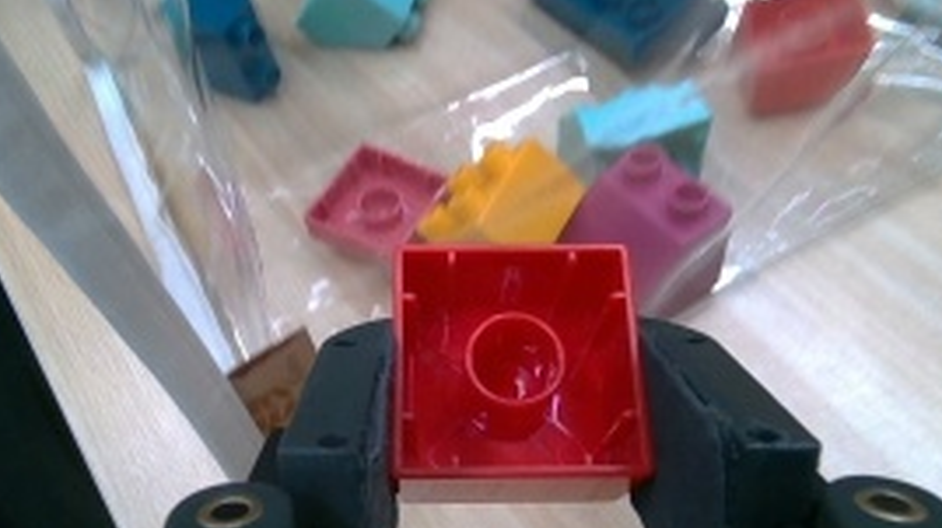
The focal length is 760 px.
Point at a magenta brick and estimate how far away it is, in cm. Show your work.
Position in the image: (653, 211)
Edges: (595, 182), (715, 278)
Size in the image = √((715 − 595)² + (278 − 182)²) = 154 px
Actual size ≈ 3.8 cm
Depth = focal length × actual size / size in the image = 760 × 3.8 / 154 = 18.8 cm
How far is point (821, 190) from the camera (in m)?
0.21
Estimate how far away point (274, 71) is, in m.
0.26
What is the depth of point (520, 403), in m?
0.10
